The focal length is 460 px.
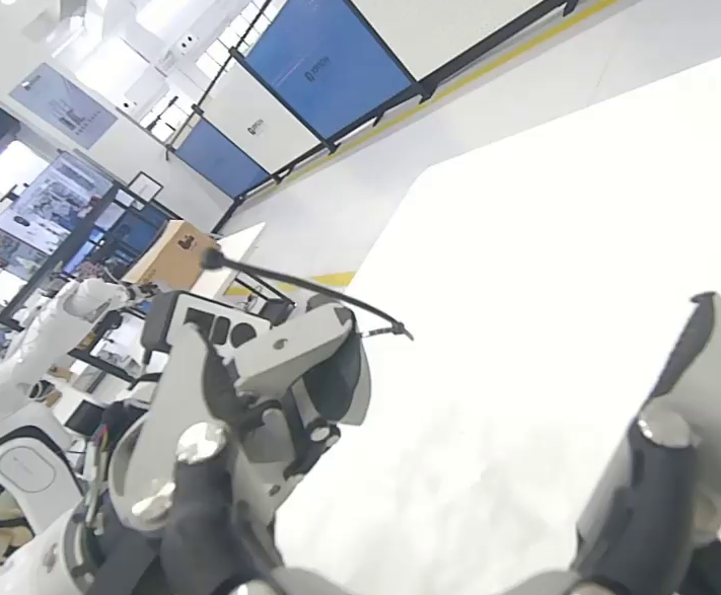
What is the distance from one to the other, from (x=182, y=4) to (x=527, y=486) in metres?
5.918

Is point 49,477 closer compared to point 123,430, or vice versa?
point 123,430

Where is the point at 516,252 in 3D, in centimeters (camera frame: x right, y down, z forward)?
(15.7, -4.4, 42.6)

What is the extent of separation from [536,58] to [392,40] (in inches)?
43.40

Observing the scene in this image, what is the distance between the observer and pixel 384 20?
9.441 feet

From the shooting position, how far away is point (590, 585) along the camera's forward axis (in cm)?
5.6

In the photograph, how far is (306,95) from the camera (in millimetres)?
3820

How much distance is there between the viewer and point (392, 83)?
10.759ft

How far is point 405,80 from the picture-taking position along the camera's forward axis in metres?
3.211

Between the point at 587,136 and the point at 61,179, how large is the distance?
5.199m

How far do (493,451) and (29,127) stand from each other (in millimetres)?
5452

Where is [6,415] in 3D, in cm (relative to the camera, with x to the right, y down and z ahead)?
(-76.2, 26.7, 123.6)

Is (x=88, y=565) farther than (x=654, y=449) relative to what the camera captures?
Yes

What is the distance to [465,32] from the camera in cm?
265.8

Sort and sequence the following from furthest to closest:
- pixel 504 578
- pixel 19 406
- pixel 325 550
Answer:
pixel 19 406
pixel 325 550
pixel 504 578

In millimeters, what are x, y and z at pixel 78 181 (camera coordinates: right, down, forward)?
(-2418, -1040, 4805)

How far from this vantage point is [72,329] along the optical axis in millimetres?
1219

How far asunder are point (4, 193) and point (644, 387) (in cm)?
551.3

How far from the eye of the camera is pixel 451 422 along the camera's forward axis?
0.367 meters

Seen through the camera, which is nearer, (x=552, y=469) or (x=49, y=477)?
(x=552, y=469)

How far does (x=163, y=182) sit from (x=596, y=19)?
14.581 ft

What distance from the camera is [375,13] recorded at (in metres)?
2.880

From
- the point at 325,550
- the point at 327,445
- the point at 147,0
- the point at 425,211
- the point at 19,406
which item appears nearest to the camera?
the point at 327,445
